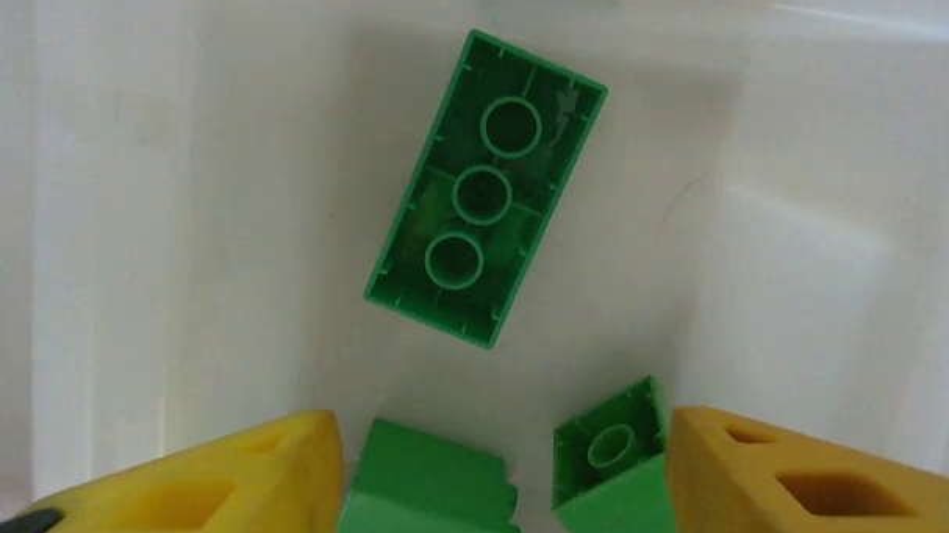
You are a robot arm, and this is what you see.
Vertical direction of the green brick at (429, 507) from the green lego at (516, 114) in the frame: down
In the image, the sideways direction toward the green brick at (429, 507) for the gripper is left.
